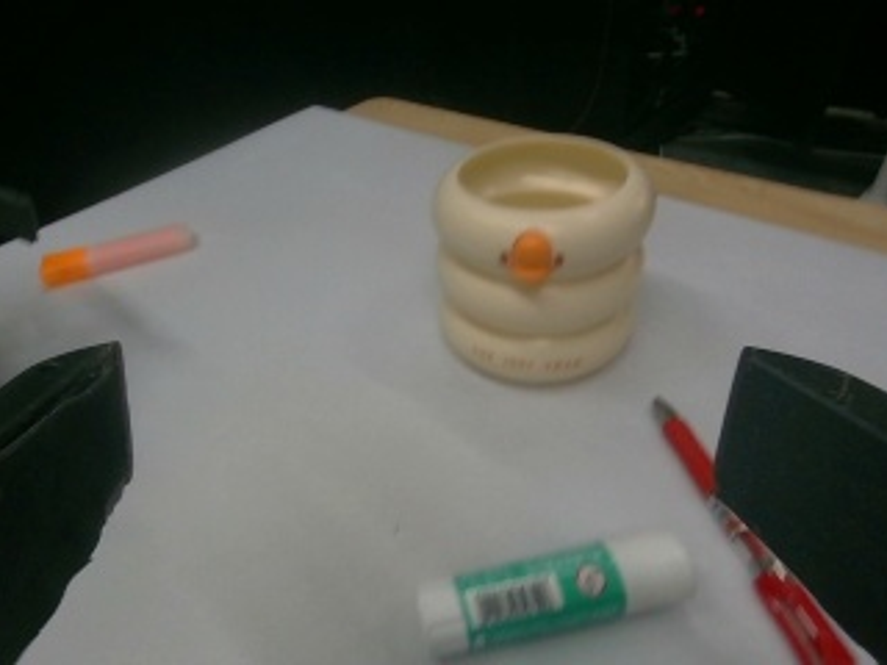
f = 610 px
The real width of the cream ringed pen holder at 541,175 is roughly 9 centimeters.
